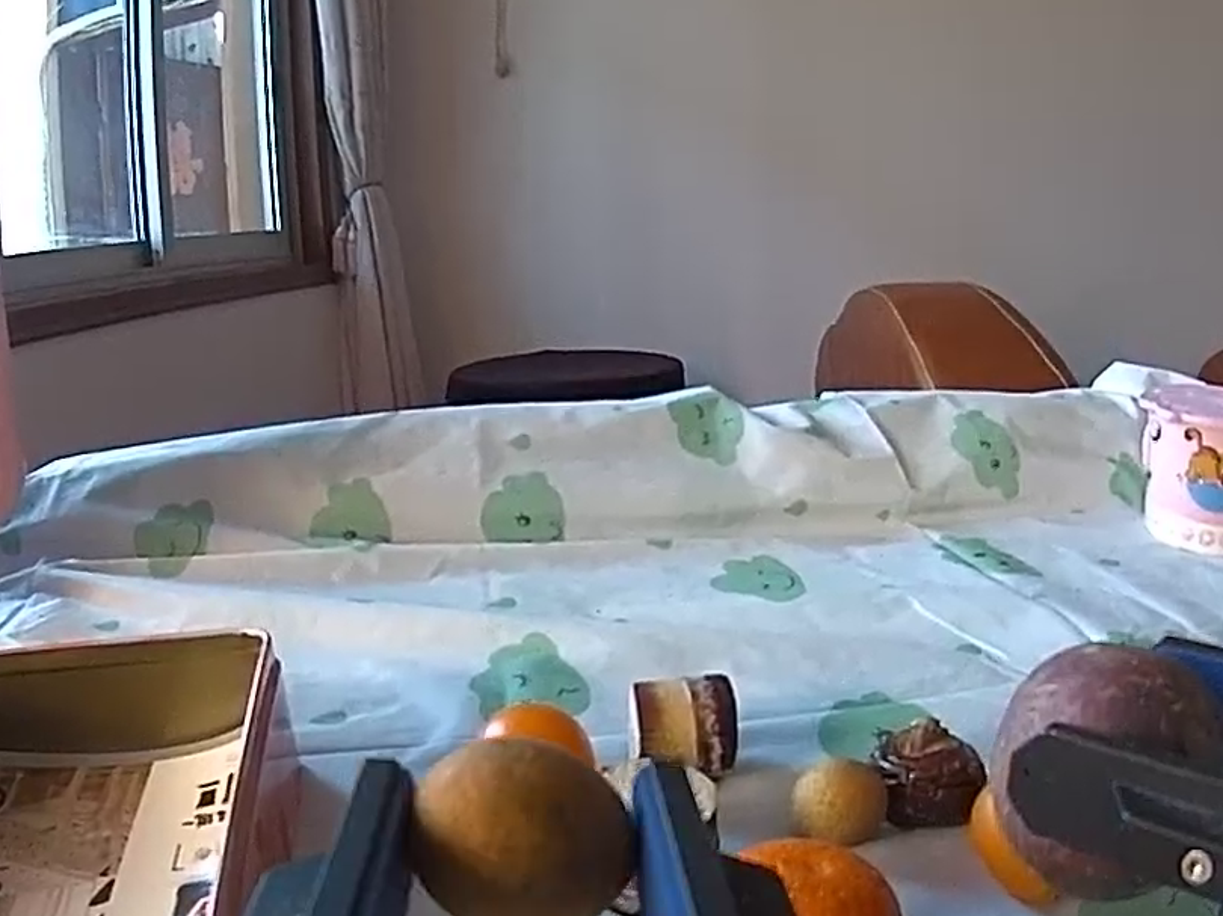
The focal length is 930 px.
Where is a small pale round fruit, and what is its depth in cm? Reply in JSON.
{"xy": [837, 802], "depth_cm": 23.1}
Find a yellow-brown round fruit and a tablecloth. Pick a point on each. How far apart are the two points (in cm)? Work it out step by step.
Yellow-brown round fruit: pixel (520, 836), depth ≈ 10.3 cm
Tablecloth: pixel (849, 565), depth ≈ 43.8 cm
Difference in the image plane ≈ 16.5 cm
Depth difference = 43.8 − 10.3 = 33.5 cm
Distance = √(difference in the image plane² + depth difference²) = √(16.5² + 33.5²) = 37.3 cm
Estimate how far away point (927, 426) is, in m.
0.520
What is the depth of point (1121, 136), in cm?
203.7
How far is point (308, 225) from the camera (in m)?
2.300
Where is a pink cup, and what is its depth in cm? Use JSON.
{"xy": [1214, 470], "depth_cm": 40.4}
